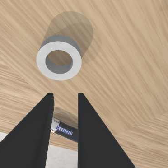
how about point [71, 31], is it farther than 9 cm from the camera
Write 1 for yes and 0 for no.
1

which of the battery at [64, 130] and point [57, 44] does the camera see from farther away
the battery at [64, 130]

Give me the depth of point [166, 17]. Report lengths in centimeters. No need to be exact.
17 cm

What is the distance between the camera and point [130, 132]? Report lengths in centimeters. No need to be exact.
30 cm

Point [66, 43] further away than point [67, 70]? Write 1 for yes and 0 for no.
0

